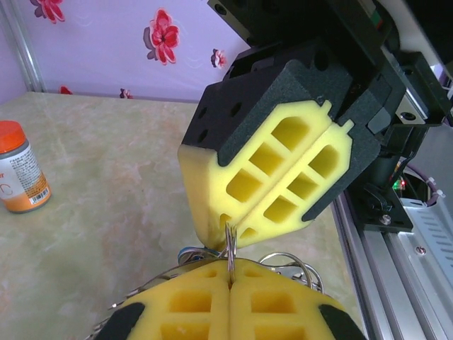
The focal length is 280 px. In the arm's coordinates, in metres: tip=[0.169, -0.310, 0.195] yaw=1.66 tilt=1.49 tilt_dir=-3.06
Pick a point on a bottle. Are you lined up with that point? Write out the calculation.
Bottle: at (24, 187)
Going straight down, the gripper lands at: (229, 256)
Gap right in the picture ≈ -0.254 m
Gap up in the picture ≈ 0.203 m
Picture right, in the arm's axes = (cos(yaw), sin(yaw)) = (cos(1.66), sin(1.66)) = (-0.089, 0.996)
Picture up, in the arm's axes = (-sin(yaw), cos(yaw)) = (-0.996, -0.089)
Move = gap right × picture right + gap up × picture up = -0.254 × (-0.089, 0.996) + 0.203 × (-0.996, -0.089) = (-0.180, -0.271) m
Goal = tip + move = (0.169, -0.310) + (-0.180, -0.271) = (-0.011, -0.581) m
Length of the move = √((-0.180)² + (-0.271)²) = 0.325 m
Lined up (within 0.02 m)? 0.325 ≥ 0.02, so no
